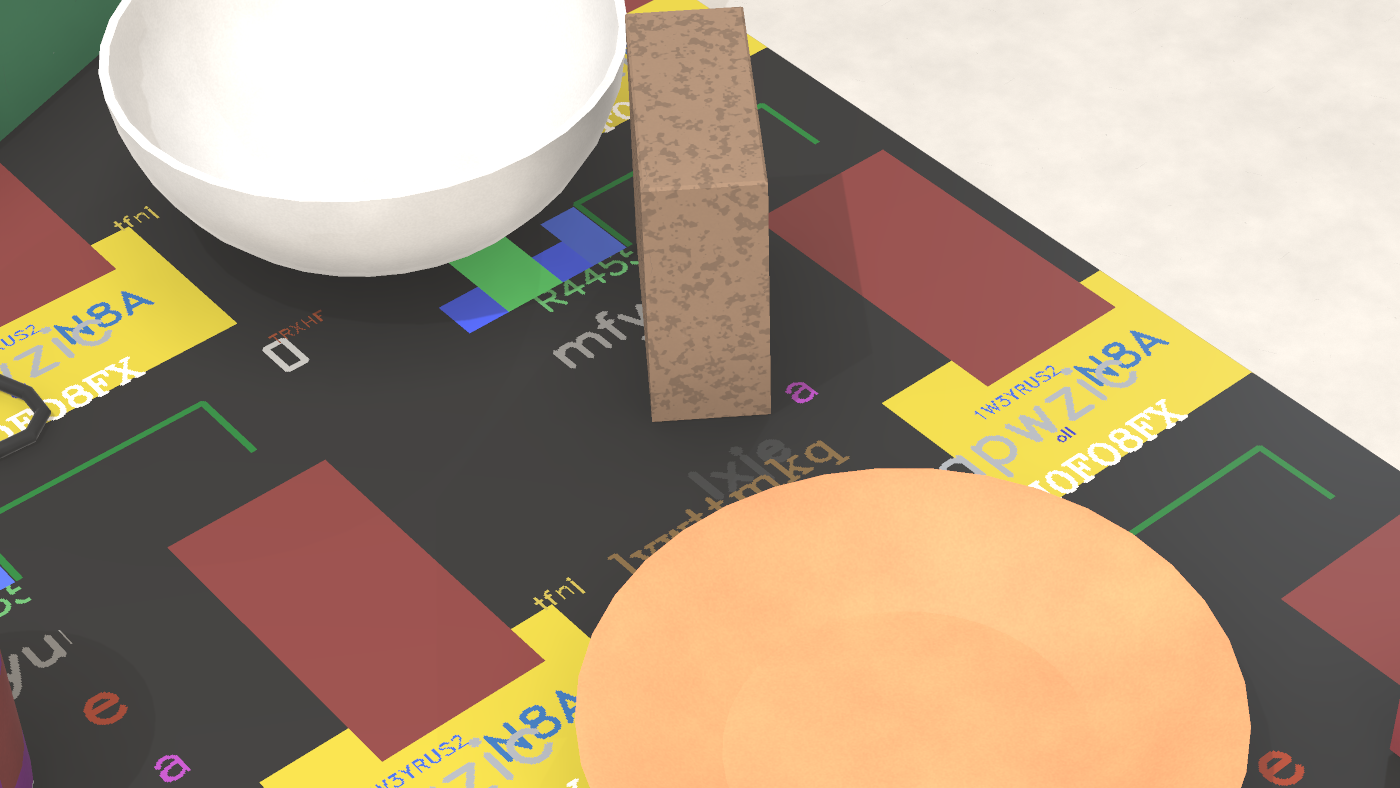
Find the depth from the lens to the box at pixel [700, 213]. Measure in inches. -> 32.2 inches.
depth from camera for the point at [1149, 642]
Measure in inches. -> Somewhere near 30.8 inches.
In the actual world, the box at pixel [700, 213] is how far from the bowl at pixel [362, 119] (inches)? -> 7.8 inches
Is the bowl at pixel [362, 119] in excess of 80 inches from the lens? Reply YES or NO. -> NO
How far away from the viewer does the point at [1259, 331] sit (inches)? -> About 89.9 inches from the camera.
